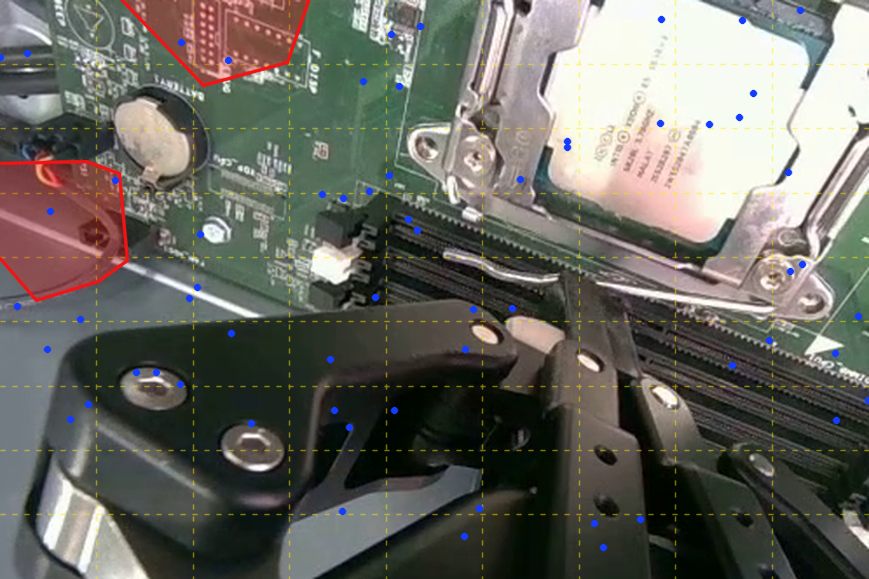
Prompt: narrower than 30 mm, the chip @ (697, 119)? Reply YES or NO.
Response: NO

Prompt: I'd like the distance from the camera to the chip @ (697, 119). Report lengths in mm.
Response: 133 mm

